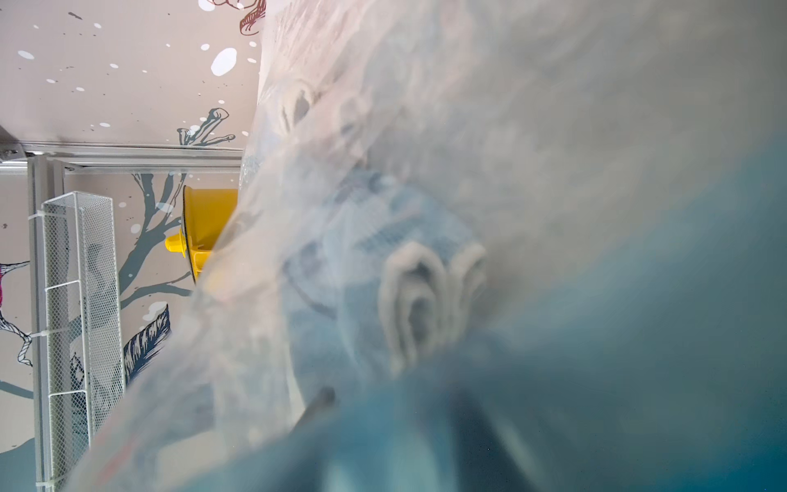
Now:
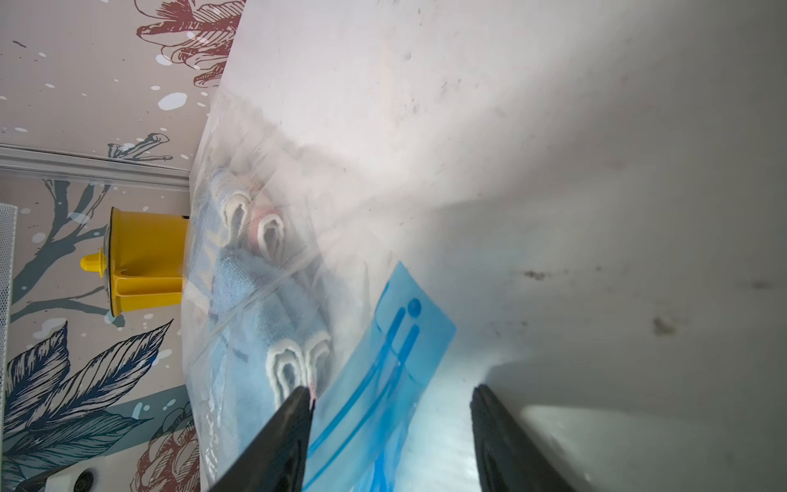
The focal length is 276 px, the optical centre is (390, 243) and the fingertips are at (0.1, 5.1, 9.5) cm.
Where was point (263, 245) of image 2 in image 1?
[339, 130]
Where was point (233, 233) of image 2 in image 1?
[298, 133]
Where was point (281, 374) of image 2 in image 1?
[407, 323]
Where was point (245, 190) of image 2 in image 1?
[306, 76]
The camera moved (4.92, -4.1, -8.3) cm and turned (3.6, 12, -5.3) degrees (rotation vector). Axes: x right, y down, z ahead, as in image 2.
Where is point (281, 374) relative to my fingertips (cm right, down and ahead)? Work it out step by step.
Match in image 1: (407, 323)
Lens distortion: small
Corrected for the turn = (407, 323) rotated by (-3.6, -12, 5.3) degrees = (340, 342)
Disparity in x = 340 − 281 = 59 px
Pixels from centre = 340 − 390 = -50 px
Depth = (focal length × move right − pixels from centre × move ahead) ÷ disparity = (276 × 4.92 − (-50) × (-8.3)) ÷ 59 = (1357.92 − 415) ÷ 59 = 942.92 ÷ 59 = 16.0 cm
Right of the camera ≈ -6.3 cm
Down from the camera ≈ 7.1 cm
From the fingertips = (right, down, depth) − fingertips = (-6.3, 7.1, 16.0) − (0.1, 5.1, 9.5) = (-6.4, 2.0, 6.5) cm
Would closing now pinch that exact spot? no
